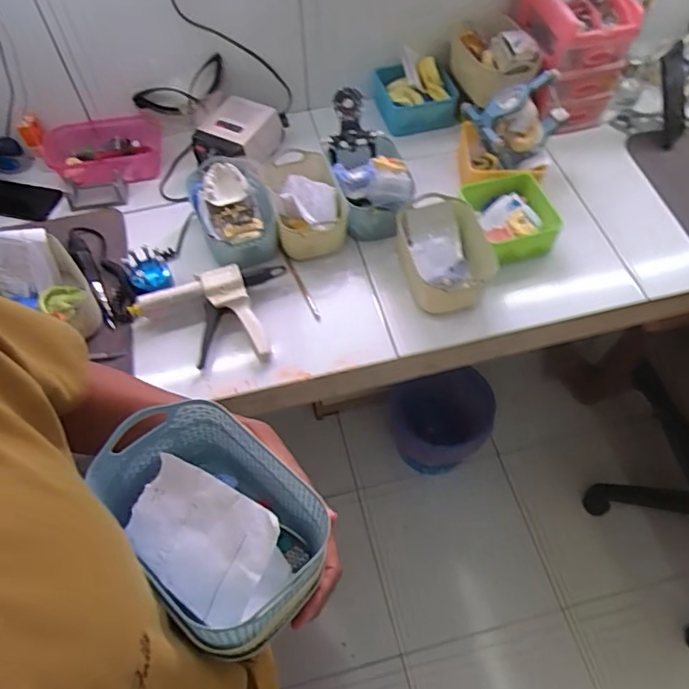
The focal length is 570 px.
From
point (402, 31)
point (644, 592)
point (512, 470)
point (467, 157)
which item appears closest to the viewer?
point (467, 157)

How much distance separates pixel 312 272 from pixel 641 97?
0.738 meters

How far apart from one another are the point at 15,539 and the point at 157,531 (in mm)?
171

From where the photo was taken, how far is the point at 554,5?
3.016ft

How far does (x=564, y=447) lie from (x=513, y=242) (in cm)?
94.3

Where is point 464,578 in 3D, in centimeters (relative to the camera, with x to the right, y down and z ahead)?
(29.8, 58.0, 140.2)

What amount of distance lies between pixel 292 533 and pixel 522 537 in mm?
1165

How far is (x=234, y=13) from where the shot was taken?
1.197 m

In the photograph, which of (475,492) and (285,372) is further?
(475,492)

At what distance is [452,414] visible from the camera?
1.498m

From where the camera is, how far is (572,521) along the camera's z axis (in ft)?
4.819

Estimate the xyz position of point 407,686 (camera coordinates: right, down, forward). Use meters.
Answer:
(0.141, 0.764, 1.263)

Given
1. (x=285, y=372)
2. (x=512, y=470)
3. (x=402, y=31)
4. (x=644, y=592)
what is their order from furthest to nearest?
(x=512, y=470), (x=644, y=592), (x=402, y=31), (x=285, y=372)

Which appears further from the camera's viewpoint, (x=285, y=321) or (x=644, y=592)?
(x=644, y=592)

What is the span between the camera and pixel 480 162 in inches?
38.66

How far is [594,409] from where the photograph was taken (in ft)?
5.268

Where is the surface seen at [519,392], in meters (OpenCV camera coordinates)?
(0.487, 0.133, 1.570)

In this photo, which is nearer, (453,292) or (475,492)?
(453,292)

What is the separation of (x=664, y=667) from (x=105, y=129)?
63.60 inches

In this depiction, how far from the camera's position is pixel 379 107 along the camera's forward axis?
1056 mm

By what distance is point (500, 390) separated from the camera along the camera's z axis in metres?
1.531

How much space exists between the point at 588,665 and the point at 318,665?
614 millimetres

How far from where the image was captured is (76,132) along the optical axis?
101.4 centimetres
